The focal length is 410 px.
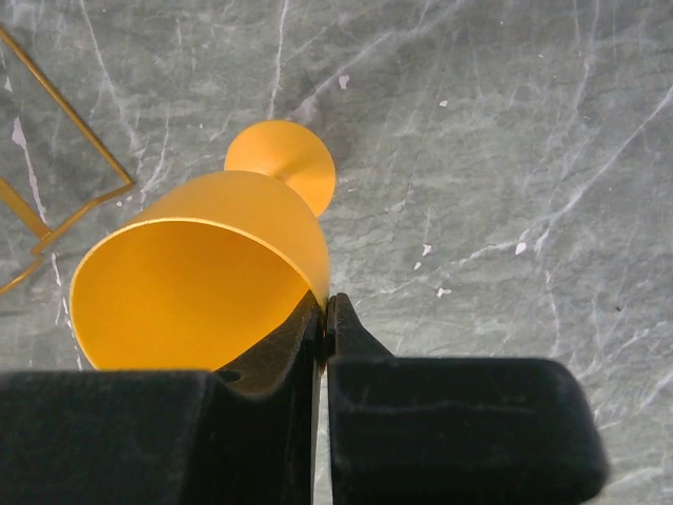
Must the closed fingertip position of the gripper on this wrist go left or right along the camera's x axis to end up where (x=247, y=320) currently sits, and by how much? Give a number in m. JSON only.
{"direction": "left", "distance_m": 0.042}

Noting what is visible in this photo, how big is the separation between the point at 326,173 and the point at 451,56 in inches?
5.06

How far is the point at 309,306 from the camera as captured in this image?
12.6cm

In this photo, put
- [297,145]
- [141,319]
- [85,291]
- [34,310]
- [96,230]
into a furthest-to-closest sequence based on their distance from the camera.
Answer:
1. [34,310]
2. [96,230]
3. [297,145]
4. [141,319]
5. [85,291]

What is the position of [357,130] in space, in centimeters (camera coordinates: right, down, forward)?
(1.0, -9.1, 31.7)

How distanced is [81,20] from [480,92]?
11.72 inches

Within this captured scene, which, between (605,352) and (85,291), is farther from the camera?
(605,352)

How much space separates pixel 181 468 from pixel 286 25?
0.321 m

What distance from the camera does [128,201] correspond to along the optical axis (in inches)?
13.38

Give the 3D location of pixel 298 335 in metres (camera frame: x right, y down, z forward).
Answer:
(-0.011, 0.021, 0.100)

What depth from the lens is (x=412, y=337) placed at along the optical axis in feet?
1.211

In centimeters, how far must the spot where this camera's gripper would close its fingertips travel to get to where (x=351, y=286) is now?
20.7

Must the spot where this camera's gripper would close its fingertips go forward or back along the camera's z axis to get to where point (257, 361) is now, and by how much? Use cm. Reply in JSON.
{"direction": "back", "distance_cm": 6.5}

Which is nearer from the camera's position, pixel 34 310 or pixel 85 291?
pixel 85 291

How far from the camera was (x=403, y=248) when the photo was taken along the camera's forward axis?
34.4 cm

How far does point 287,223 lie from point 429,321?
249mm

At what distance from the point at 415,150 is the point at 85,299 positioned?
9.84 inches

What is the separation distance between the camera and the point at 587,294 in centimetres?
35.2

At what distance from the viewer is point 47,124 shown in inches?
12.71

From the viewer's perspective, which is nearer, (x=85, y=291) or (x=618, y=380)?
(x=85, y=291)

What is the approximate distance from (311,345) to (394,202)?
25.1 cm

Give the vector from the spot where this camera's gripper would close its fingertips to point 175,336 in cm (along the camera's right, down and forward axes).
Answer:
(-6.7, 1.9, 2.0)

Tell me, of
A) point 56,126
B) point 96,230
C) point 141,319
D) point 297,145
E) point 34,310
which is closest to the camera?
point 141,319

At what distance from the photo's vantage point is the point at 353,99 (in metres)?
0.310

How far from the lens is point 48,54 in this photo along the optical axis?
0.307m

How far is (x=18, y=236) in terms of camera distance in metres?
0.353

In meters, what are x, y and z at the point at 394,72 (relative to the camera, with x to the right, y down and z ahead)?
(0.037, -0.130, 0.303)
